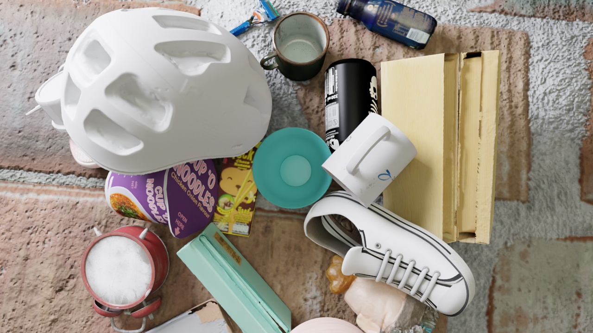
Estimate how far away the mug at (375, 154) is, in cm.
55.0
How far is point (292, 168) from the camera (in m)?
0.629
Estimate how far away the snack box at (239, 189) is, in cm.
66.1
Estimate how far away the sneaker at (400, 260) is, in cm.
57.1
